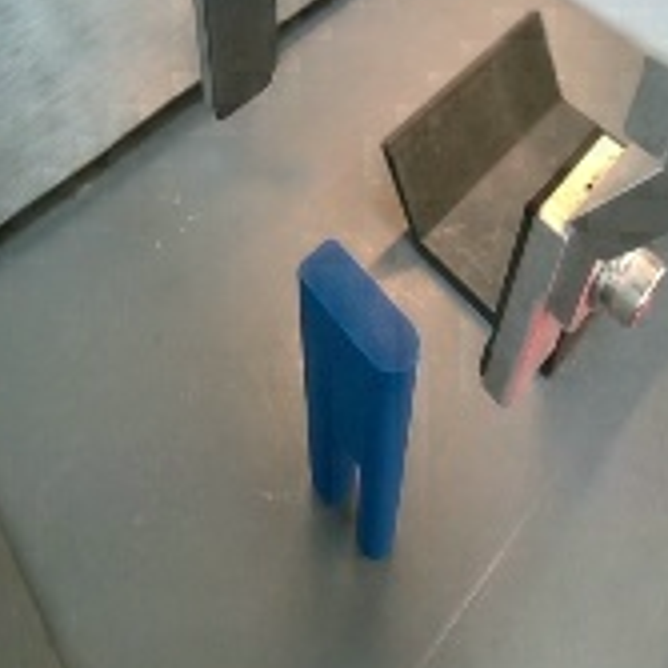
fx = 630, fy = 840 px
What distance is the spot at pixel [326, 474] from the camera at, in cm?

24.0 cm

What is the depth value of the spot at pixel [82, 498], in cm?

25.5 cm

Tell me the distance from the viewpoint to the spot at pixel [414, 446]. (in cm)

26.6 cm

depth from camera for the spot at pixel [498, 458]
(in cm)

26.3 cm

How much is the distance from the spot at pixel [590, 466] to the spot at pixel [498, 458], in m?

0.038 m

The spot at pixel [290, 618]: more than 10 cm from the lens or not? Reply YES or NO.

YES

